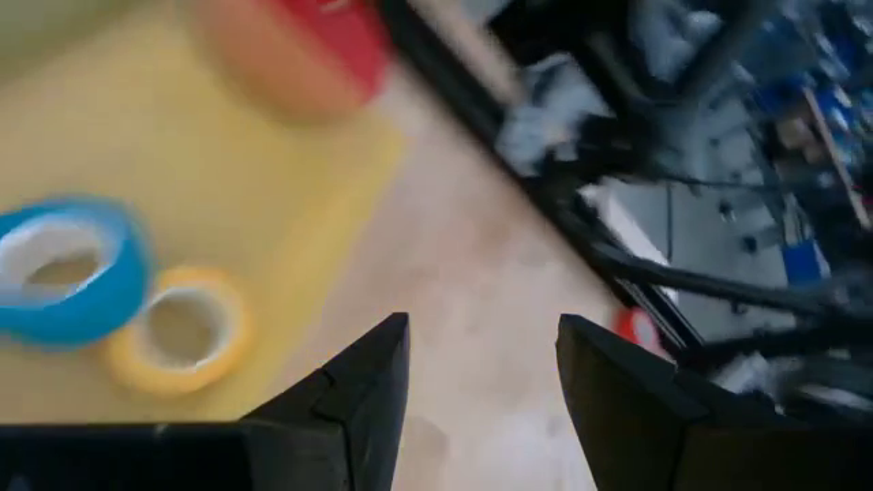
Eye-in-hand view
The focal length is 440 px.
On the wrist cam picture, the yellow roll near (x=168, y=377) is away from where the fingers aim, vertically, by 6.5 centimetres down.
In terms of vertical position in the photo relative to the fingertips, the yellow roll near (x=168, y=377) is further down.
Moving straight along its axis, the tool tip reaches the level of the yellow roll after 6.7 centimetres.
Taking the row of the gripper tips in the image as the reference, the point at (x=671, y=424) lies below it.
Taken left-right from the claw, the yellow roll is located 13.2 centimetres to the left.
